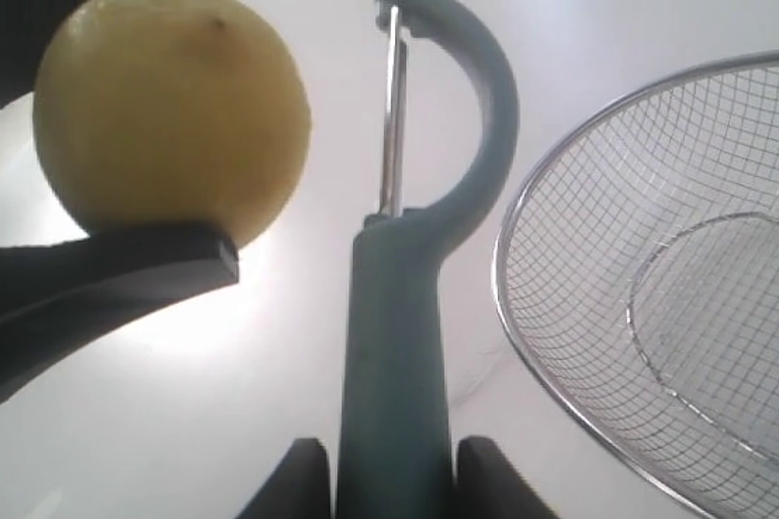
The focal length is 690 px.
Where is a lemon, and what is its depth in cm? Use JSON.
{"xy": [173, 116], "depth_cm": 12.8}
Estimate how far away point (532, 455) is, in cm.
33.9
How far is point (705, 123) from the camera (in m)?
0.348
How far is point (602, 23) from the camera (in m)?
0.494
